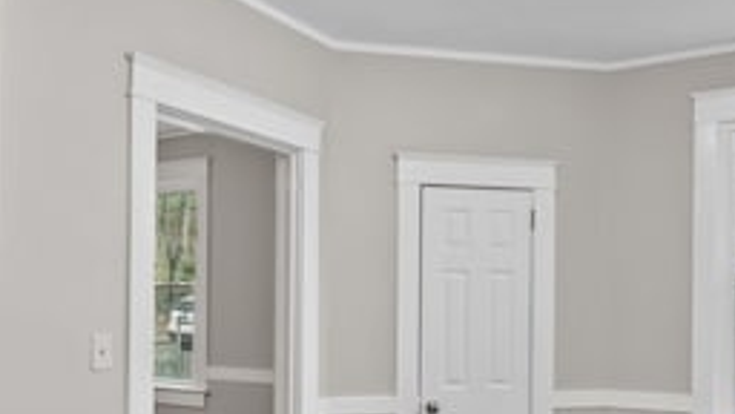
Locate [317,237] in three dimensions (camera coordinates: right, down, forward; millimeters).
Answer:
(-231, 148, 3911)

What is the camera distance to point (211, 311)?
5.77 metres

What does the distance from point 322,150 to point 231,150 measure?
1888 mm

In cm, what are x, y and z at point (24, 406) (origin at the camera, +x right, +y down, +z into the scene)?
(-104, 61, 255)

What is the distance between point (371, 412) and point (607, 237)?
1510 millimetres

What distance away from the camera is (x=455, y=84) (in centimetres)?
427

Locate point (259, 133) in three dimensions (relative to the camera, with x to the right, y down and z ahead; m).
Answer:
(-0.45, -0.30, 3.61)

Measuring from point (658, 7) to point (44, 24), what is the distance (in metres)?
2.44

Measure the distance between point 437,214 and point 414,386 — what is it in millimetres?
846

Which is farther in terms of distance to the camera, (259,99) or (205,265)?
(205,265)

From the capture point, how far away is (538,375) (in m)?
4.16

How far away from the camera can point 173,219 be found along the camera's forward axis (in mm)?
6033

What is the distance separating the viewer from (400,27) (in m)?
3.96

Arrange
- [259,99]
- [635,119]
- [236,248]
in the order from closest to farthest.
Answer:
[259,99], [635,119], [236,248]

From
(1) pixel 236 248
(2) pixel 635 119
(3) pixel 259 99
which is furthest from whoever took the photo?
(1) pixel 236 248

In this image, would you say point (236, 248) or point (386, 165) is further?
point (236, 248)

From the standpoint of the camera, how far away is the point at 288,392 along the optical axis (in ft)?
12.4

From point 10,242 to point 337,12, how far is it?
1.82 m

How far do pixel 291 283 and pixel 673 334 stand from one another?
190 cm

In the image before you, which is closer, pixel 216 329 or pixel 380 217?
pixel 380 217

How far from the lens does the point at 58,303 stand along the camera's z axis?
2.69 meters

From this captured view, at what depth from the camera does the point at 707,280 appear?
13.2 ft

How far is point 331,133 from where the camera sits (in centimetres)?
406
